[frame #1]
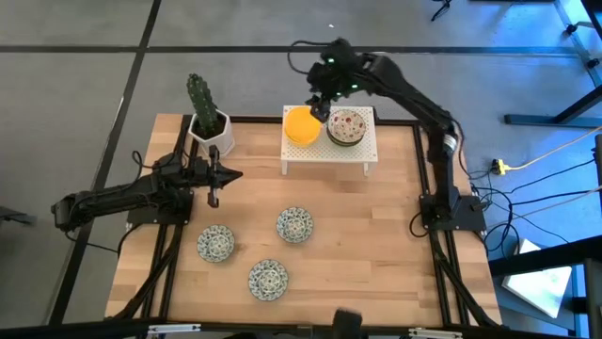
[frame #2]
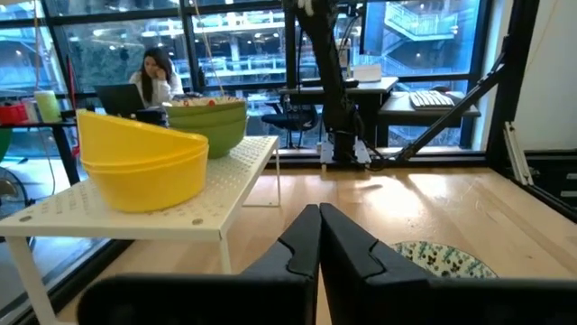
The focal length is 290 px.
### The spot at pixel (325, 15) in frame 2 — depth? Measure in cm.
Roughly 53 cm.

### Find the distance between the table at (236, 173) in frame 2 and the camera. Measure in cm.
Roughly 36 cm.

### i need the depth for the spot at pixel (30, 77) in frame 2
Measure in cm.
Roughly 314 cm.

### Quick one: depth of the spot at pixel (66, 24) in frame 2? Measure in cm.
Roughly 301 cm.

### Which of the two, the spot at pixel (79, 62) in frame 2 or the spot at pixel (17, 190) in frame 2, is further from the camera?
The spot at pixel (79, 62) in frame 2.

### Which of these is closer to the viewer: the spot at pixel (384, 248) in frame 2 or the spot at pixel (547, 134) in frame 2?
The spot at pixel (384, 248) in frame 2.

